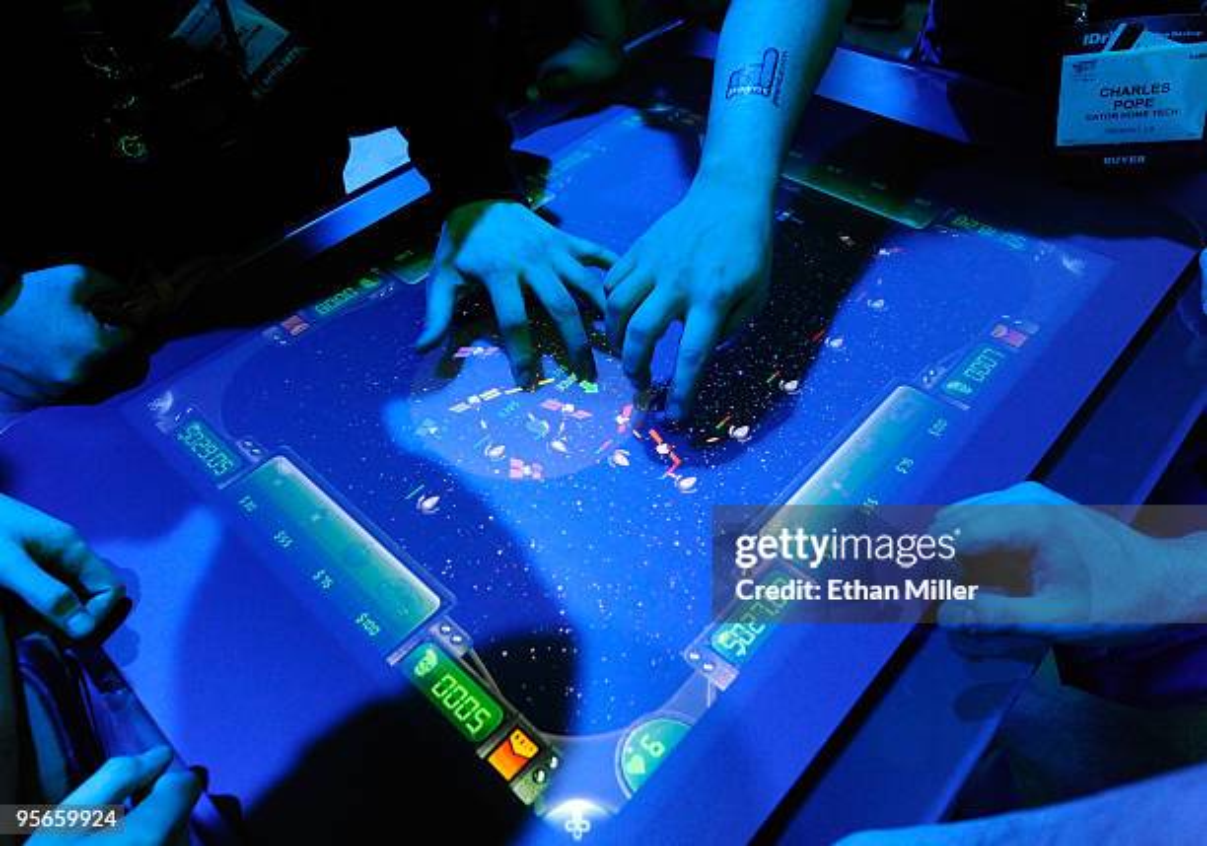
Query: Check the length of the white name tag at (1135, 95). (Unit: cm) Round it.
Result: About 10 cm
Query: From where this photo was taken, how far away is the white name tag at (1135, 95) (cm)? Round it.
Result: About 65 cm
